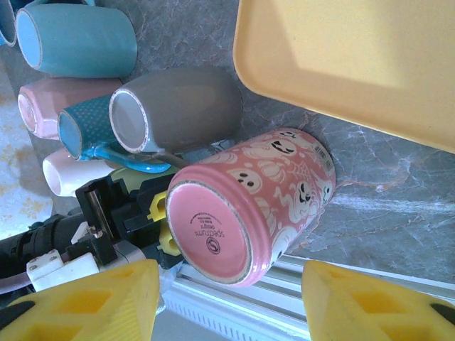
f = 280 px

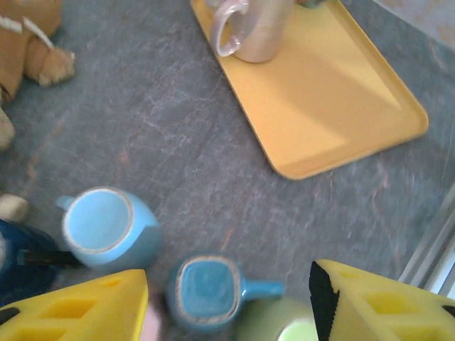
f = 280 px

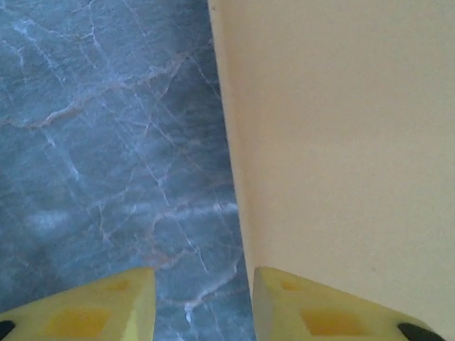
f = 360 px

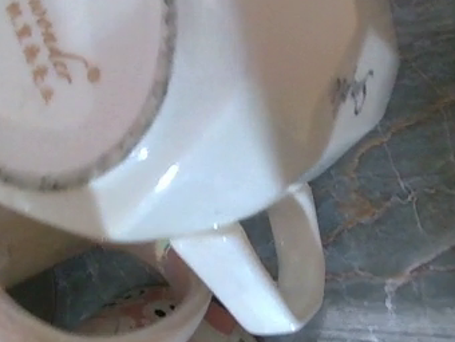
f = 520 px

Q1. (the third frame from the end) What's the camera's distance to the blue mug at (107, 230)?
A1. 9.1 inches

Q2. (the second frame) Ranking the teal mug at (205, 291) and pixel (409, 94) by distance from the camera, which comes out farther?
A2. Pixel (409, 94)

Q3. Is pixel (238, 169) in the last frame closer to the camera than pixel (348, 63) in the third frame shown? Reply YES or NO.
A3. YES

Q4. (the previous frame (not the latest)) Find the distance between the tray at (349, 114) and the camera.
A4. 4.9 inches

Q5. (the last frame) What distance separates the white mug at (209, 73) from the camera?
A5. 2.6 inches

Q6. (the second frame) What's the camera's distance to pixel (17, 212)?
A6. 12.1 inches

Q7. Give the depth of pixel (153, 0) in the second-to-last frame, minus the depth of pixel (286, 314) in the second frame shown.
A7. -4.6 inches

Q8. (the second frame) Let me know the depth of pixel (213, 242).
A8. 13.2 inches

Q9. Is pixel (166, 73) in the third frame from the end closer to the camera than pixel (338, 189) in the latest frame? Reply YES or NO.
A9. NO

